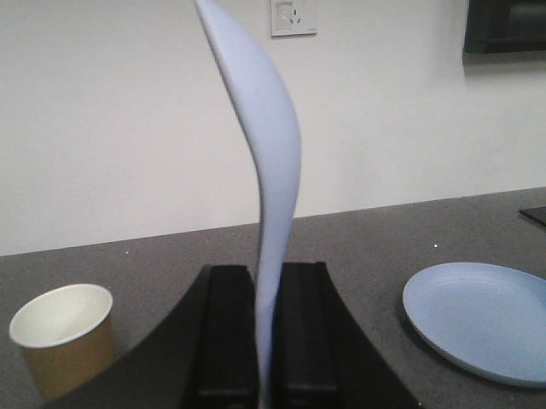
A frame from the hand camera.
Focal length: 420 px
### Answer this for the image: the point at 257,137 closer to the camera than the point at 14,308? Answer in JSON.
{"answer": true}

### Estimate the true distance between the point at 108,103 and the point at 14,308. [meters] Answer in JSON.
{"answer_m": 0.353}

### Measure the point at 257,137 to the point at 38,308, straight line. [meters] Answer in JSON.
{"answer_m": 0.409}

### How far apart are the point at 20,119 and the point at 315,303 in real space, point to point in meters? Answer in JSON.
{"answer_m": 0.753}

